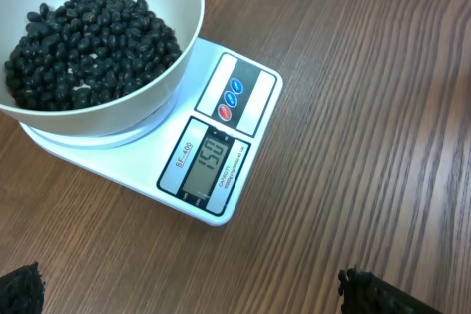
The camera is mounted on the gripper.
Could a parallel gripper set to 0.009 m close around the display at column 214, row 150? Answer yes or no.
No.
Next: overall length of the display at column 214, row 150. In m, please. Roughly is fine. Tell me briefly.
Probably 0.05 m.
